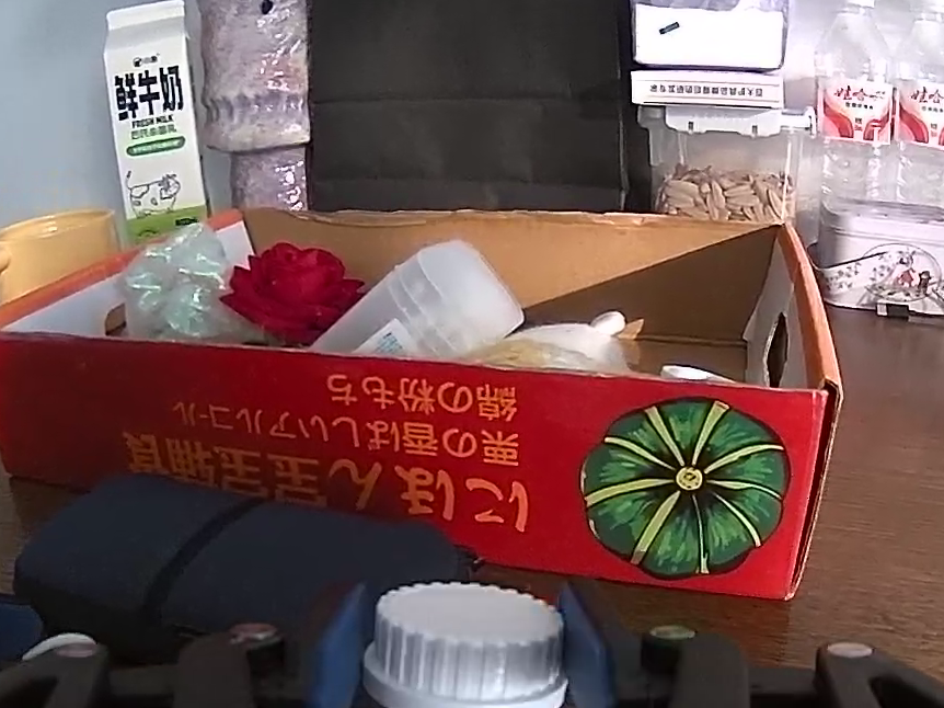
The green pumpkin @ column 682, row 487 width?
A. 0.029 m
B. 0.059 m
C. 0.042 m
B.
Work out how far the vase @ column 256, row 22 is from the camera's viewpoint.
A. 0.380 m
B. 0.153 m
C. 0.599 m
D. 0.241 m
C.
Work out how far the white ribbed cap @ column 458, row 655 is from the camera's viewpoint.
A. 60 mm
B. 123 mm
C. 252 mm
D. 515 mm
B.
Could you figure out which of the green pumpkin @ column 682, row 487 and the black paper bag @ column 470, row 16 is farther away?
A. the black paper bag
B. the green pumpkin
A.
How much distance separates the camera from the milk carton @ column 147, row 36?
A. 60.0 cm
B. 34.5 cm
A.
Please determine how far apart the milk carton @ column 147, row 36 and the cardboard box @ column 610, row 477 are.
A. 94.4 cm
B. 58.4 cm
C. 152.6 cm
B.
